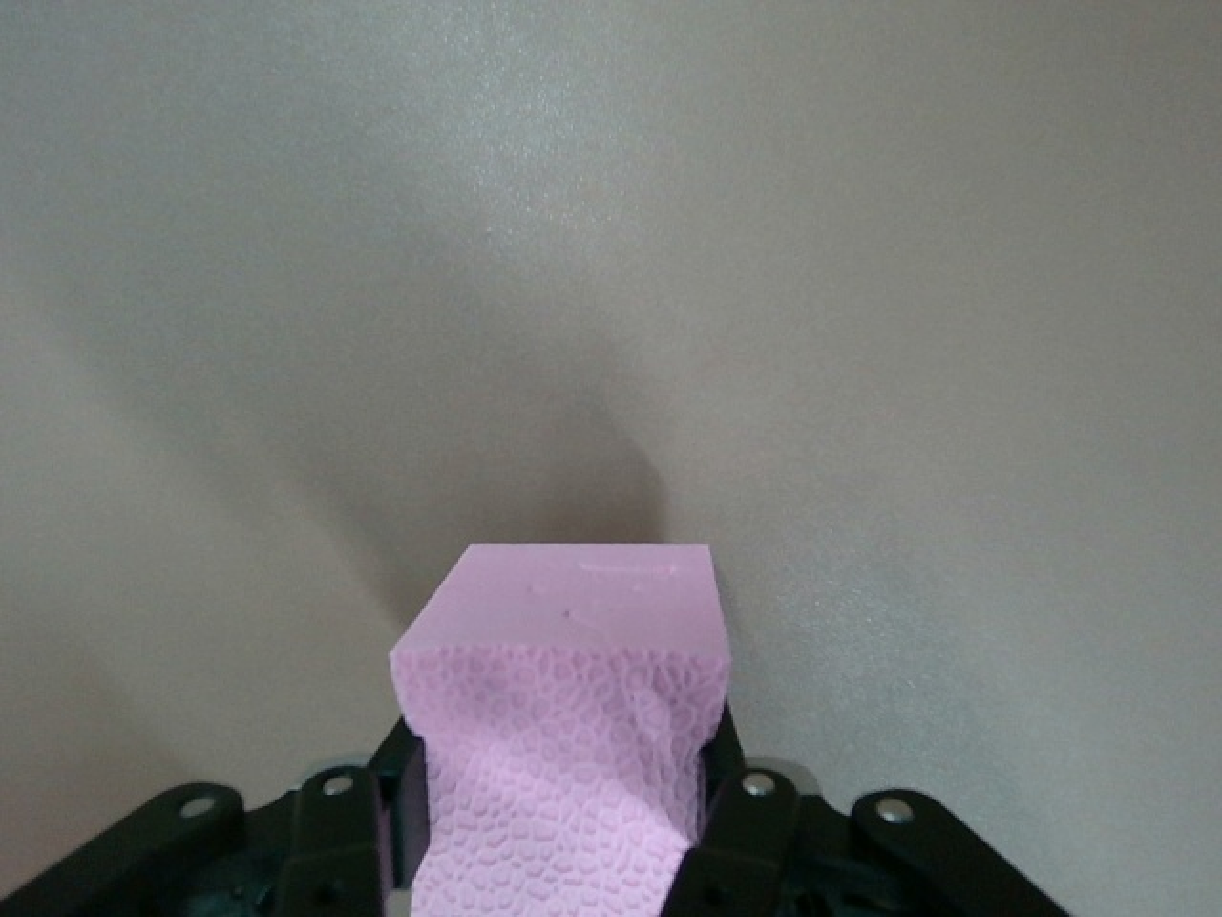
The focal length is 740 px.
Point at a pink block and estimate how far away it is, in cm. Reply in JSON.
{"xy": [562, 669], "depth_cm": 12.7}
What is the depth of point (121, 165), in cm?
19.7
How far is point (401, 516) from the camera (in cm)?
21.0
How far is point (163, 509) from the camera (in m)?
0.21
